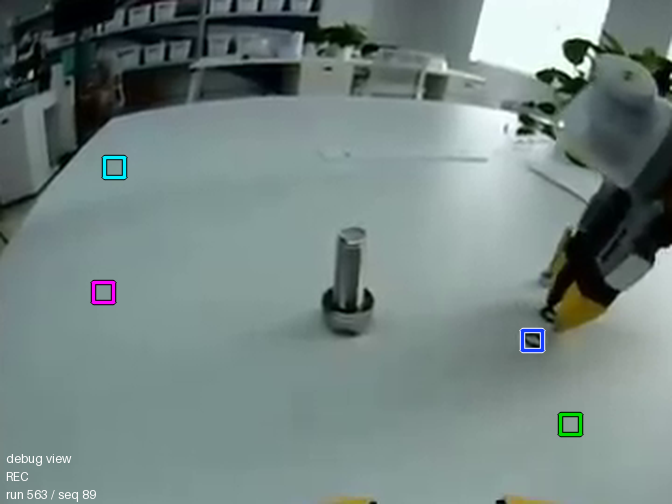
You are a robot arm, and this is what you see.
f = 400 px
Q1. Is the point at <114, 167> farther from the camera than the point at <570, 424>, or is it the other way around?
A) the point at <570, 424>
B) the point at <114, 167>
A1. B) the point at <114, 167>

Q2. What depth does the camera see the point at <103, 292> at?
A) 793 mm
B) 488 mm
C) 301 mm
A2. C) 301 mm

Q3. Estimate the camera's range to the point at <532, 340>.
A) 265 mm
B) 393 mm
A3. A) 265 mm

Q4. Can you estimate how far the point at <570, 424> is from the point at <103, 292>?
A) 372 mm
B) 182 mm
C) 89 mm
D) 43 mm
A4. A) 372 mm

